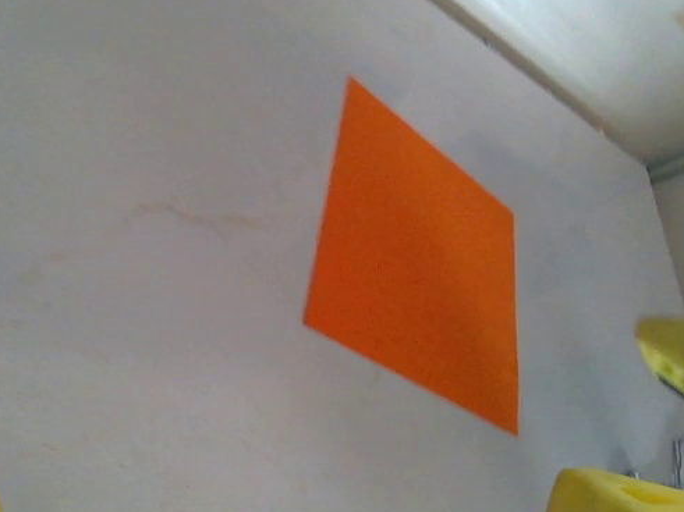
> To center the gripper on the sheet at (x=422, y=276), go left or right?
right
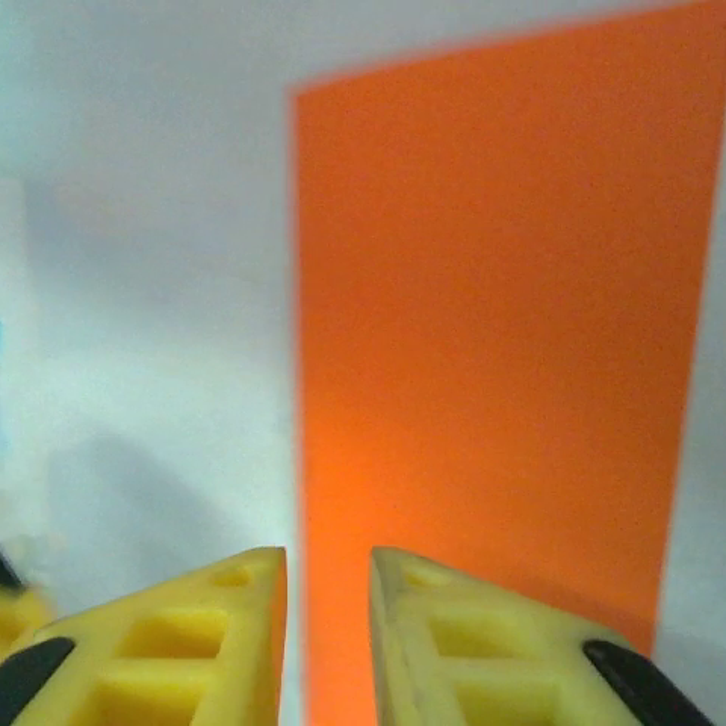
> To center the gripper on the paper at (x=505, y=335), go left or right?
right
